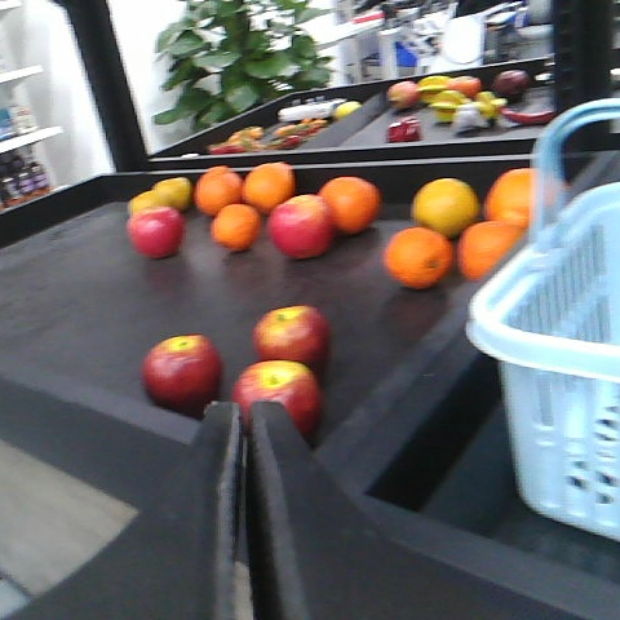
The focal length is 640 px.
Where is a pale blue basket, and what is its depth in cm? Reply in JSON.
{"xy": [580, 373], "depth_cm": 32.1}
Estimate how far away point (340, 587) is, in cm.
6.3
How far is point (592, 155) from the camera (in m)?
0.871
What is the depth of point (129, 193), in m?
1.561
